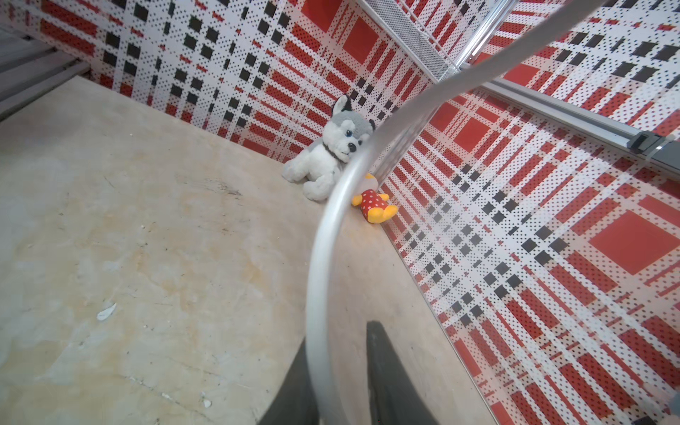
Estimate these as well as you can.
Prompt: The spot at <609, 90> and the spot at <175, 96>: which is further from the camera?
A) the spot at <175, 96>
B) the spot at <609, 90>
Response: A

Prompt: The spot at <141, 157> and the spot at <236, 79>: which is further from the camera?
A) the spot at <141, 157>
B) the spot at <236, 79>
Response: B

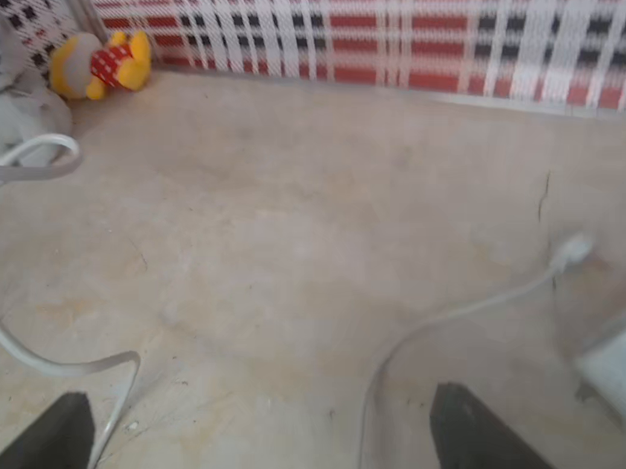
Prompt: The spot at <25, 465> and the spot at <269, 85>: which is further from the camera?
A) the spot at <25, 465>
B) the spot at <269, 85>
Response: B

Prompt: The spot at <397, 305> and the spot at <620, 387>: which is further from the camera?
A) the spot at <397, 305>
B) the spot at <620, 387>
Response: A

